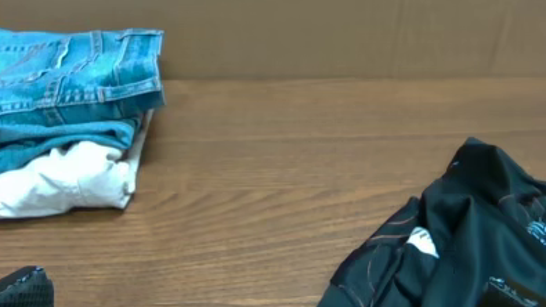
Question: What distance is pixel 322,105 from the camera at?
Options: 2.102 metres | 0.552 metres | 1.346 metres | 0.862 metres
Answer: 0.552 metres

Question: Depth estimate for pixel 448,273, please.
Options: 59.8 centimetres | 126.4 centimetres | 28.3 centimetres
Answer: 28.3 centimetres

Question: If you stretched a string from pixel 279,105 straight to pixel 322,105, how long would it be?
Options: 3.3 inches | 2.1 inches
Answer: 2.1 inches

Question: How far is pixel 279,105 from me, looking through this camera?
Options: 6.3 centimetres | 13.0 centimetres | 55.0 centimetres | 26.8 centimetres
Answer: 55.0 centimetres

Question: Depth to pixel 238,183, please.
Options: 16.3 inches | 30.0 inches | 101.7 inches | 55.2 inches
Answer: 16.3 inches

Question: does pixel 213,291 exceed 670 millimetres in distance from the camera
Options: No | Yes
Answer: No

